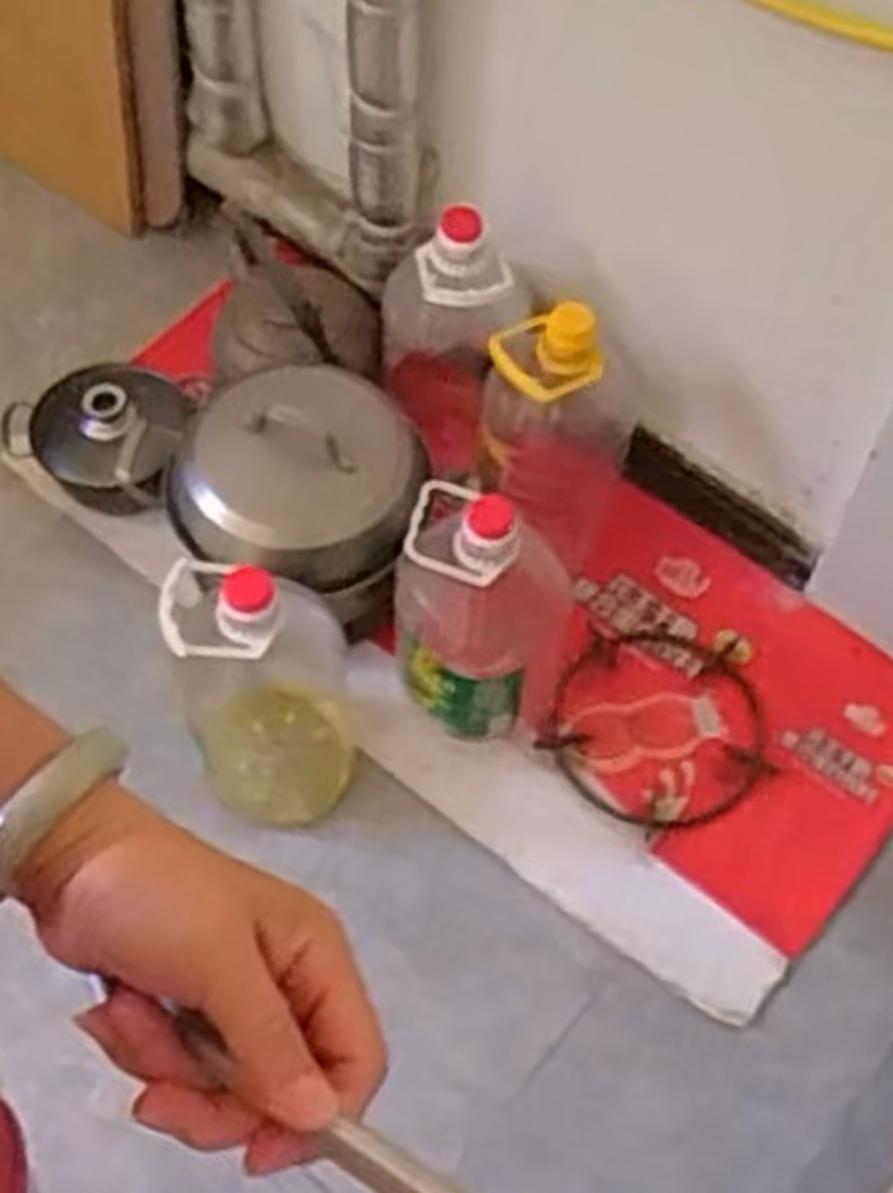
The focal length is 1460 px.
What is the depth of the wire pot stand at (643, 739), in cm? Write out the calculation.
Endpoints: (538, 742), (774, 742)
Actual size ≈ 23.6 cm
Size in pixels = 774 - 538 = 236 px
Depth = focal length · actual size / size in pixels = 1460 · 23.6 / 236 = 146.0 cm
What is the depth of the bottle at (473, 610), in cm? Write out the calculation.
Endpoints: (480, 490), (480, 741)
Actual size ≈ 23.0 cm
Size in pixels = 741 - 490 = 251 px
Depth = focal length · actual size / size in pixels = 1460 · 23.0 / 251 = 133.8 cm
